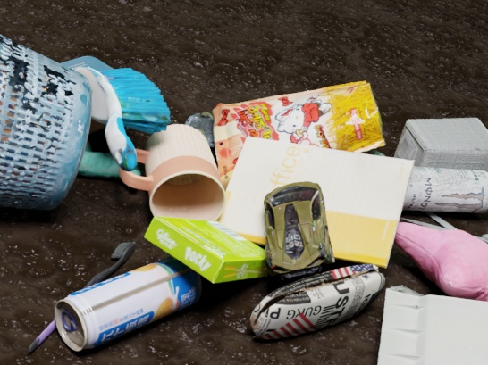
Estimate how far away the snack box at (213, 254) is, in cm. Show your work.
Edges: (154, 217), (257, 277)
Real span ≈ 12.2 cm
Apparent span = sqrt((257 - 154)^2 + (277 - 217)^2) = 119 px
Focal length ≈ 820 px
Distance from the camera = focal length * real span / apparent span = 820 * 12.2 / 119 = 84.1 cm
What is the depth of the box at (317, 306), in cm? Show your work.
Edges: (249, 323), (384, 281)
Real span ≈ 14.6 cm
Apparent span = sqrt((384 - 249)^2 + (323 - 281)^2) = 141 px
Distance from the camera = focal length * real span / apparent span = 820 * 14.6 / 141 = 84.9 cm
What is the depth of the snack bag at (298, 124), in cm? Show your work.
Edges: (215, 148), (378, 107)
Real span ≈ 21.1 cm
Apparent span = sqrt((378 - 215)^2 + (148 - 107)^2) = 168 px
Distance from the camera = focal length * real span / apparent span = 820 * 21.1 / 168 = 103.0 cm
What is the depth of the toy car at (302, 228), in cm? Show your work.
Edges: (297, 182), (297, 274)
Real span ≈ 9.8 cm
Apparent span = 274 - 182 = 92 px
Distance from the camera = focal length * real span / apparent span = 820 * 9.8 / 92 = 87.3 cm
